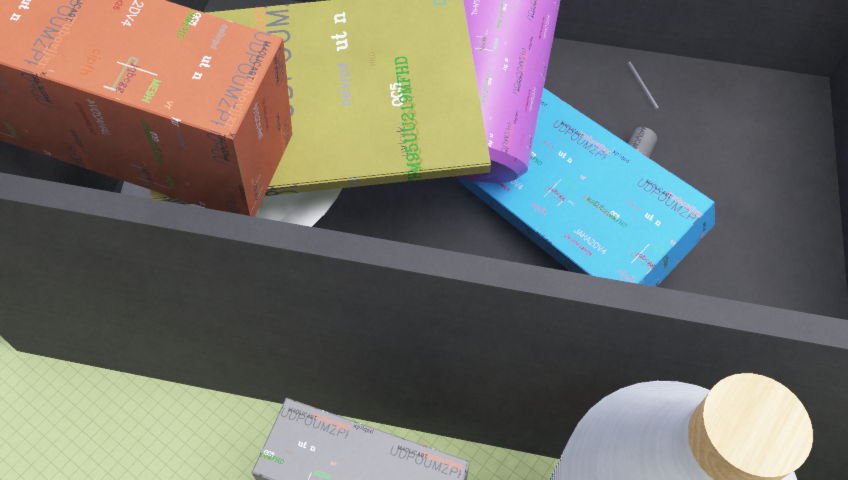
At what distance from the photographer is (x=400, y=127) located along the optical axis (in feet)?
1.584

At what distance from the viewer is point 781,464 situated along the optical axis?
21.8 cm

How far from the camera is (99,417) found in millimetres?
547

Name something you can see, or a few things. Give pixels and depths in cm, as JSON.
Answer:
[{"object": "box", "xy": [599, 201], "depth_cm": 56.0}]

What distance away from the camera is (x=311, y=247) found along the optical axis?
14.22 inches

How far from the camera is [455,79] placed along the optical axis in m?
0.497

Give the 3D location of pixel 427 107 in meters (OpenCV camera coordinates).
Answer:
(0.002, -0.081, 0.489)

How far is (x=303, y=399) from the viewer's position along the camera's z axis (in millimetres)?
534

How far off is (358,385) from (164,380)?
15.9cm

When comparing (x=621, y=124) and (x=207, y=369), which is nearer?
(x=207, y=369)

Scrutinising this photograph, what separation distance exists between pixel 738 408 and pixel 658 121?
0.490 metres

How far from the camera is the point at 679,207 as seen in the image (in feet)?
1.770

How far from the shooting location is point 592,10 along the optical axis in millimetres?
698

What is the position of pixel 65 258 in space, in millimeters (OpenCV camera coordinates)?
(-188, 10, 419)

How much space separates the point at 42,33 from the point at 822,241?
55.4 centimetres

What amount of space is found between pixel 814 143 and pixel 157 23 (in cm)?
53.5

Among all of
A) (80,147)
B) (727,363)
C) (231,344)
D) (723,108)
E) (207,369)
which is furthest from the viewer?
(723,108)

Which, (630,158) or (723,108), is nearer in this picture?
(630,158)
